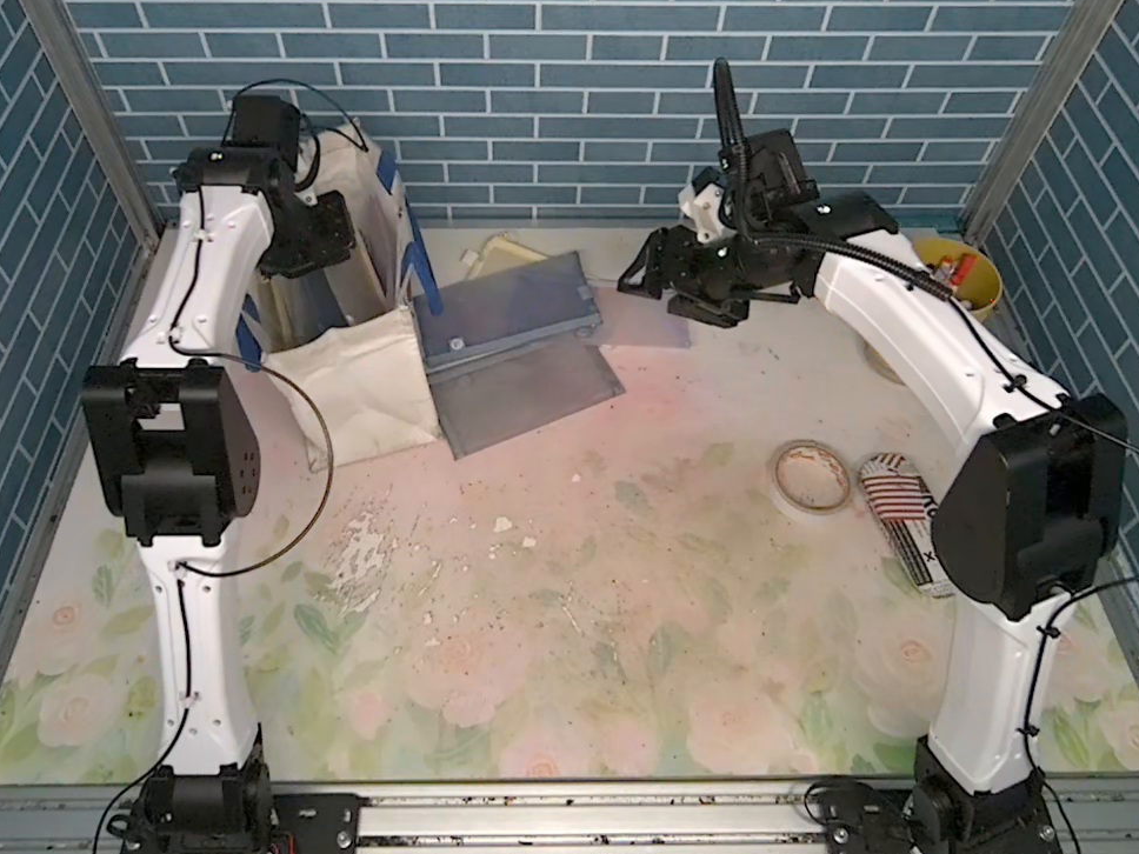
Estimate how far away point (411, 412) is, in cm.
98.1
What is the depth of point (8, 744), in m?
0.807
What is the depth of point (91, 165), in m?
1.130
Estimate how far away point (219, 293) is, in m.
0.630
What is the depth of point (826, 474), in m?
0.987
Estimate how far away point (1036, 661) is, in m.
0.582
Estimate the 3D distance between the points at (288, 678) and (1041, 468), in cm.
68.8
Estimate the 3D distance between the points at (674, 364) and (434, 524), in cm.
35.6
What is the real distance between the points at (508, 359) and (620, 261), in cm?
23.0
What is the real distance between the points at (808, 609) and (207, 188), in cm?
71.0
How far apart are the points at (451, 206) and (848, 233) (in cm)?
71.2
